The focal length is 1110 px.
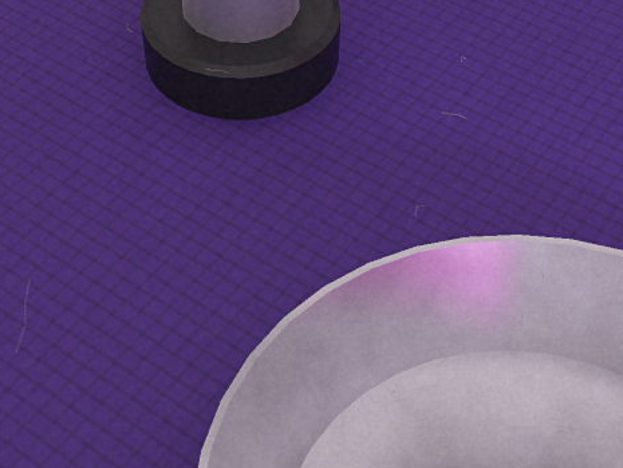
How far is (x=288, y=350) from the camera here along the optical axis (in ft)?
1.362

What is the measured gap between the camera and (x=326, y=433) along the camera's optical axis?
431mm

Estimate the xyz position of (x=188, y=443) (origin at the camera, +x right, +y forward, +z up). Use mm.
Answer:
(-48, 432, -81)

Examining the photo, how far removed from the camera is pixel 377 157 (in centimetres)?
53.3

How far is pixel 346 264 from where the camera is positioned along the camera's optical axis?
490 mm

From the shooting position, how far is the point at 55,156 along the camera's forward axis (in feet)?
1.741

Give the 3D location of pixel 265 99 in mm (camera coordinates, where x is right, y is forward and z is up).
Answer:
(-22, 535, 65)

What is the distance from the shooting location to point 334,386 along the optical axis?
43.3 centimetres

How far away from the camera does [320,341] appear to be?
1.395 ft

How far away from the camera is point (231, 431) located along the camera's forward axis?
390 mm

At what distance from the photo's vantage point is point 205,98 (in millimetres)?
535
